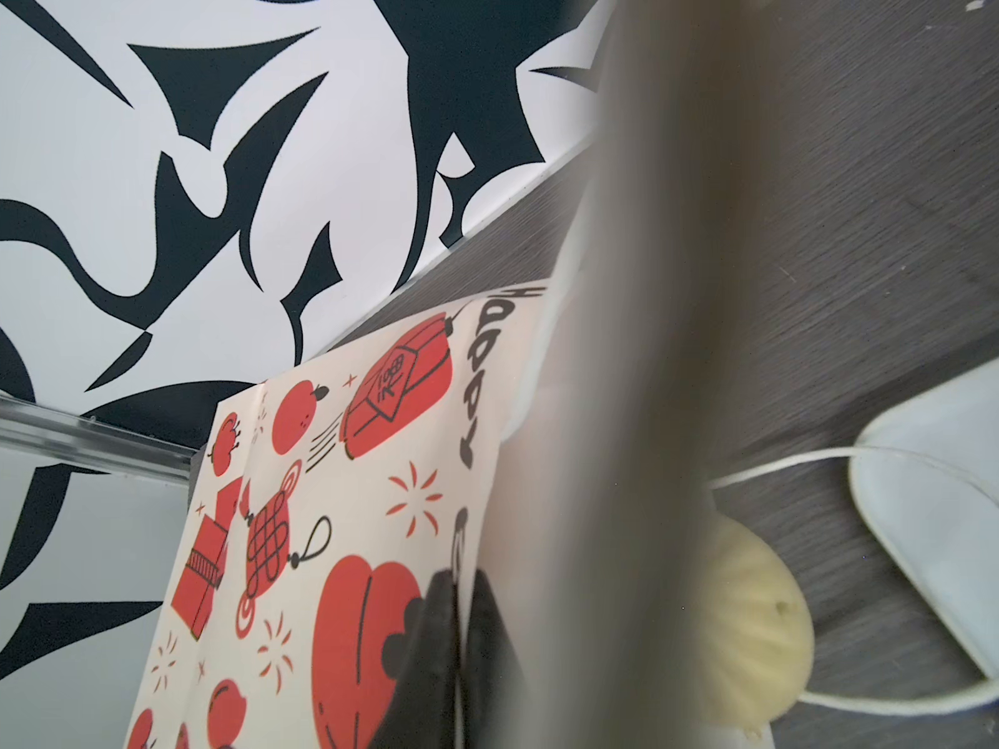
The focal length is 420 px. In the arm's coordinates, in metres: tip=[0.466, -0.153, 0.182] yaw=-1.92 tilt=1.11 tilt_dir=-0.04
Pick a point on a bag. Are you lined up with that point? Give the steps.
Bag: pixel (334, 518)
Spot straight below the gripper: (618, 619)
Offset right in the picture ≈ -0.052 m
Offset up in the picture ≈ 0.025 m
Picture right, in the arm's axes = (cos(yaw), sin(yaw)) = (cos(-1.92), sin(-1.92)) = (-0.342, -0.940)
Picture up, in the arm's axes = (-sin(yaw), cos(yaw)) = (0.940, -0.342)
Move = offset right · picture right + offset up · picture up = -0.052 · (-0.342, -0.940) + 0.025 · (0.940, -0.342) = (0.041, 0.040) m
Target = tip + move = (0.466, -0.153) + (0.041, 0.040) = (0.507, -0.113) m
Distance to move = √(0.041² + 0.040²) = 0.057 m
Lined up (within 0.02 m)? 0.057 ≥ 0.02, so no
